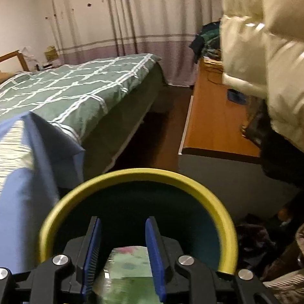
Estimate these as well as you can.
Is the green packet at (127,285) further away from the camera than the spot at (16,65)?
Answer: no
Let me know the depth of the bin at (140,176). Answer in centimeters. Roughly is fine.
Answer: 28 cm
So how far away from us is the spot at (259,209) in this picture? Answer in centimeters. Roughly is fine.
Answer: 57 cm
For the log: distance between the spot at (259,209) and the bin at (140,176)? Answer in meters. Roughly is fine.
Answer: 0.50 m
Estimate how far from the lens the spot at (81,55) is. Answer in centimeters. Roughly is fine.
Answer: 275 cm
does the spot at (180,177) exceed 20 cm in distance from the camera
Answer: yes
